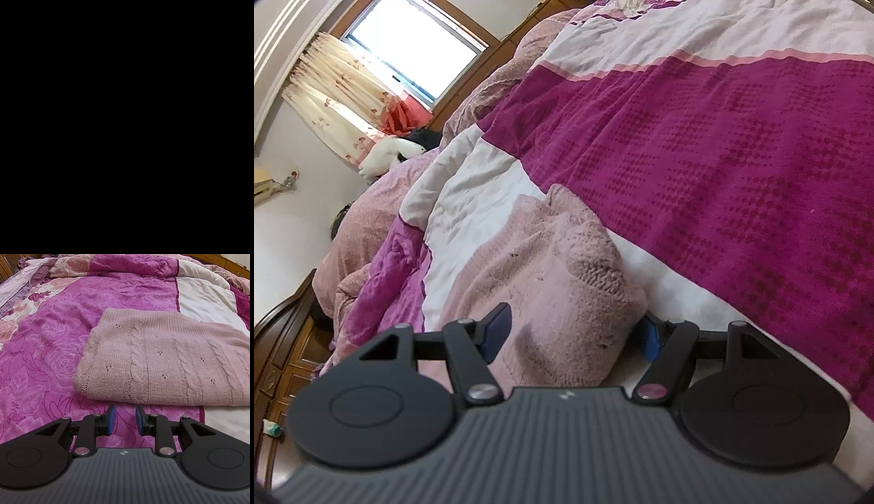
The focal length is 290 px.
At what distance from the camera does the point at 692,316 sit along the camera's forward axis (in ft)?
0.388

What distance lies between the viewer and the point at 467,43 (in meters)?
2.174

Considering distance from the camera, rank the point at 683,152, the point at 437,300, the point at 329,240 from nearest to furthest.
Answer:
the point at 683,152 < the point at 437,300 < the point at 329,240

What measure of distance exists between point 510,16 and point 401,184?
221.0 centimetres

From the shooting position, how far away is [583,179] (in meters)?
0.263

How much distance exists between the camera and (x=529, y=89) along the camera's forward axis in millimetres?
483

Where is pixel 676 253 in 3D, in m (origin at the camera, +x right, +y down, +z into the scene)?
(0.059, 0.009, 0.150)

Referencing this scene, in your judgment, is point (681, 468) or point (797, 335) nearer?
point (681, 468)

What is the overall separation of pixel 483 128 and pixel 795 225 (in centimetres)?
61.4

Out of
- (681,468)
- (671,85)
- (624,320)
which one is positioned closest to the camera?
(681,468)

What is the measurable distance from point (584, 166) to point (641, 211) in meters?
0.096

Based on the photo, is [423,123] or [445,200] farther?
[423,123]

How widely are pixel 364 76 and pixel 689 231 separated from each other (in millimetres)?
2754

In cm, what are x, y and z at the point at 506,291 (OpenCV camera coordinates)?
(-4.3, 3.8, 19.8)

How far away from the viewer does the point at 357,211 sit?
3.123 ft

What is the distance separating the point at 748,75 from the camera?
0.540 ft

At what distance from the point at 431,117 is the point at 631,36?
2303 mm

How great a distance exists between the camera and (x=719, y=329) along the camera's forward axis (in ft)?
0.341

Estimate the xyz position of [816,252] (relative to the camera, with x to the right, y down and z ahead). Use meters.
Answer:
(0.096, 0.006, 0.081)

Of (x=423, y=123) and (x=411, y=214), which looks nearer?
(x=411, y=214)

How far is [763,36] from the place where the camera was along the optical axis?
0.542 feet

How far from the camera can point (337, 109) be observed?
1.805 metres

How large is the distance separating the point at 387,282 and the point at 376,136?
220.3cm
